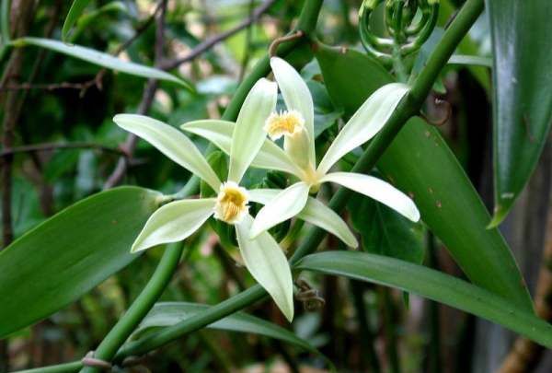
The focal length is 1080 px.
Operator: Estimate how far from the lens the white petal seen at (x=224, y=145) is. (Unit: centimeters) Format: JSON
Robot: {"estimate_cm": 42.6}
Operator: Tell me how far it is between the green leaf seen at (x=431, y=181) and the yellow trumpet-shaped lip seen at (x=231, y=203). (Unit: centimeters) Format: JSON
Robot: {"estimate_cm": 9.4}
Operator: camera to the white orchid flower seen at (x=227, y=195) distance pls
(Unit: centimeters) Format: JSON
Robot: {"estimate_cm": 41.3}
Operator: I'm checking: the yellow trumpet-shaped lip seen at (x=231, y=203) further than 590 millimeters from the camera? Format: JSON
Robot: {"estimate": false}
